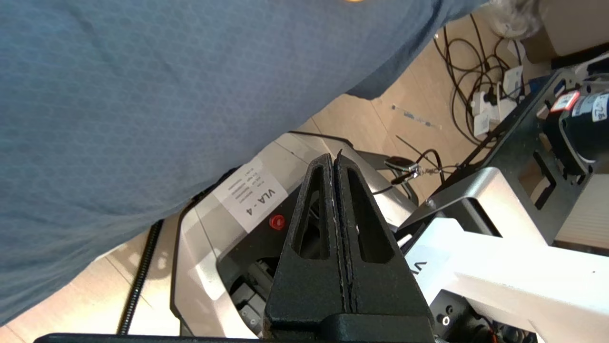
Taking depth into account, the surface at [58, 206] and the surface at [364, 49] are 276 mm apart.
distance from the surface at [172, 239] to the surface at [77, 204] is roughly 541 mm
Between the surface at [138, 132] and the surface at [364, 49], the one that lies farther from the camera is the surface at [364, 49].
